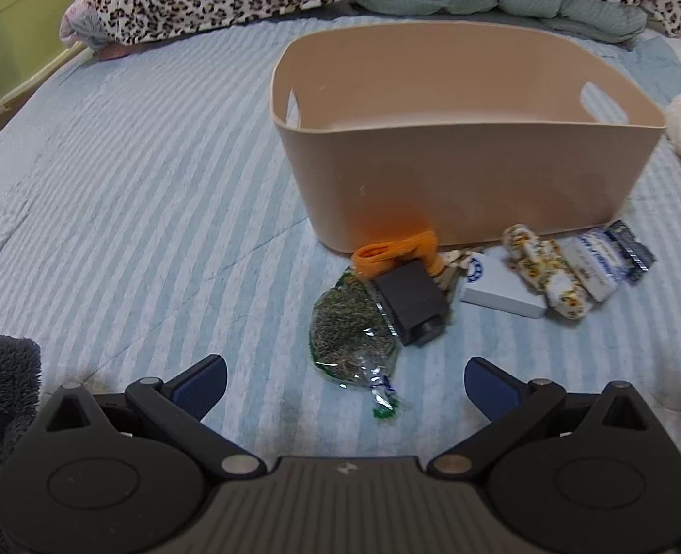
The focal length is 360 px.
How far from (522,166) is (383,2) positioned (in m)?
0.598

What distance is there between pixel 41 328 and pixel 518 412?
0.367m

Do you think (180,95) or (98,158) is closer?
(98,158)

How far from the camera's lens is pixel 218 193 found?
0.315m

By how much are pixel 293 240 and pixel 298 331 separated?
0.077m

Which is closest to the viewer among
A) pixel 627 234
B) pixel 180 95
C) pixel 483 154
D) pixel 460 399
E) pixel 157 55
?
pixel 483 154

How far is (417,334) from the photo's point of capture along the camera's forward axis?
0.684 ft

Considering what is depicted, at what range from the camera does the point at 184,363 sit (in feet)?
0.750

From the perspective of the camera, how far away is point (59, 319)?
25.4 cm

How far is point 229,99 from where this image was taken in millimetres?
412

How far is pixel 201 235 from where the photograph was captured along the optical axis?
0.289 meters

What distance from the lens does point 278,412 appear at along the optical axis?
0.675 ft

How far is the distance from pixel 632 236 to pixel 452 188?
0.171 m

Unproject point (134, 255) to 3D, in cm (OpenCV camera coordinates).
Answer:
(-18.3, -1.8, 28.5)

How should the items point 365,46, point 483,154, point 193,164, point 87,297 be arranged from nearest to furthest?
point 483,154
point 87,297
point 365,46
point 193,164

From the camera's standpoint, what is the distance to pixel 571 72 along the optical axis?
26.7 cm

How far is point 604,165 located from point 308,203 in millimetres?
203

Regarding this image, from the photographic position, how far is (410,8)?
55.9cm

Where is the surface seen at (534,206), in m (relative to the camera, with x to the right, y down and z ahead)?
(0.131, -0.047, 0.217)

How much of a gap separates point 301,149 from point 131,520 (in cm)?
17.8

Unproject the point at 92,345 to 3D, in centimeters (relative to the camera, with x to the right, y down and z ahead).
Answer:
(-20.0, 5.6, 23.9)

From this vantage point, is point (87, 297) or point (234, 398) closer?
point (234, 398)
